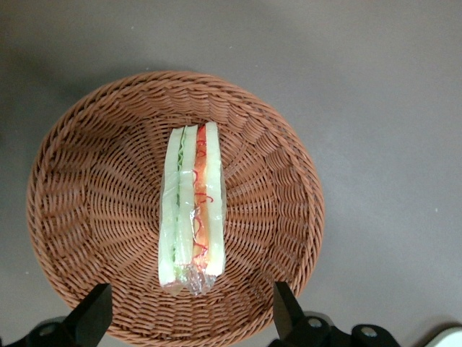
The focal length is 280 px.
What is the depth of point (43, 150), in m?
0.256
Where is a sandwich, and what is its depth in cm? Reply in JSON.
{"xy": [193, 209], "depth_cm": 22.1}
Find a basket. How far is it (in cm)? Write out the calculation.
Pixel: (72, 209)
Edge pixels: (27, 208), (324, 208)
Span in the image = 324 - 27 = 297 px
True span ≈ 29.0 cm
Distance = focal length × true span / span in the image = 280 × 29.0 / 297 = 27.3 cm
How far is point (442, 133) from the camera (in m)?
0.314
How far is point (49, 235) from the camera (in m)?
0.285
